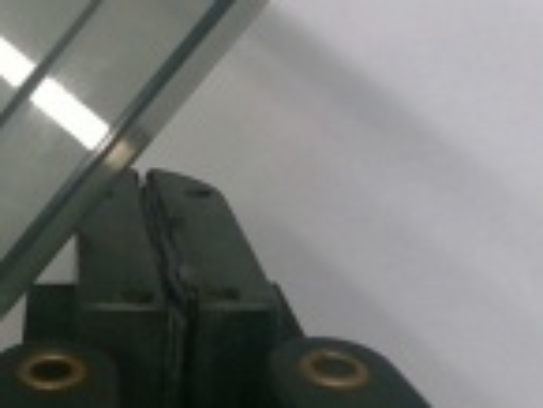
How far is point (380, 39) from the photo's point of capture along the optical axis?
14.8 centimetres

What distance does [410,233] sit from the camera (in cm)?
13.8

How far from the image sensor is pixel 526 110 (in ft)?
0.487

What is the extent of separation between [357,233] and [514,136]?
1.26 inches

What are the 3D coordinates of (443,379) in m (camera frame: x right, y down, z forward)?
(0.024, 0.026, 0.131)

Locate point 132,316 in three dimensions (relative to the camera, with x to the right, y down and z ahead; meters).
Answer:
(-0.013, 0.011, 0.076)

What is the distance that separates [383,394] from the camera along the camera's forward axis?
0.235 ft

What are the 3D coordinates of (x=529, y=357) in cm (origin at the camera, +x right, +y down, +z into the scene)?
(3.7, 2.3, 13.5)

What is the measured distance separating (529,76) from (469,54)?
0.034 feet

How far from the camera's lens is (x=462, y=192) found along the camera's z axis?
142 millimetres

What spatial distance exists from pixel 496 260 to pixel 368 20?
4.5 centimetres

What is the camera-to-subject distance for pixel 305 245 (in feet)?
0.438

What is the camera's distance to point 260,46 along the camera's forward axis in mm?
142

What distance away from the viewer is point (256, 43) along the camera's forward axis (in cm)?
14.2

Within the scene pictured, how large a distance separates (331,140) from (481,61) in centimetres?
3.0

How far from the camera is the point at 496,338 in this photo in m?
0.135
